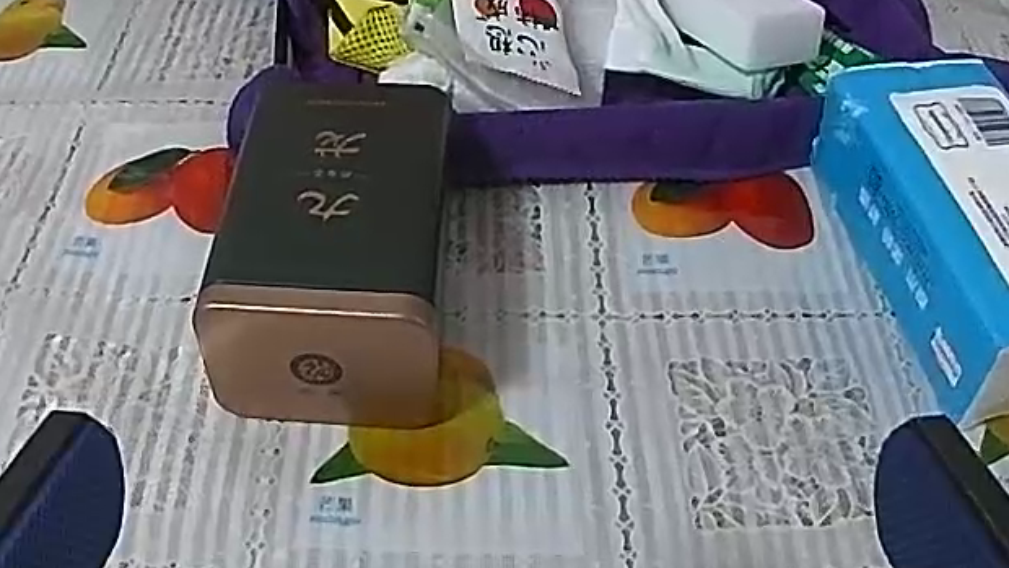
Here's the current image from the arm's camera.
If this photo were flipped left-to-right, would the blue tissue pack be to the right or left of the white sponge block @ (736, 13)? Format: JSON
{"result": "left"}
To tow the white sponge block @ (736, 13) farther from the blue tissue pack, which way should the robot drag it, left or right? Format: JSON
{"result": "left"}
